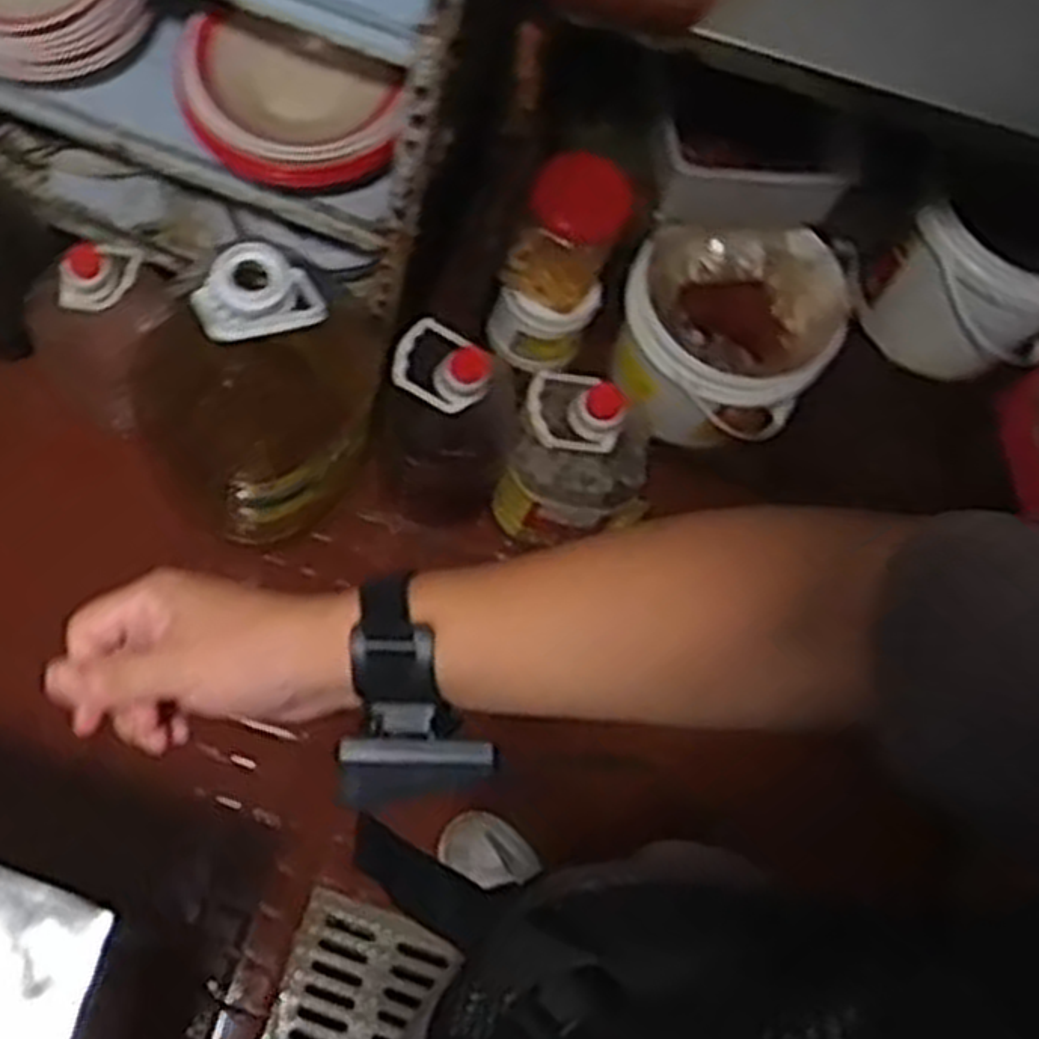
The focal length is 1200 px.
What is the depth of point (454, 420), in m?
1.376
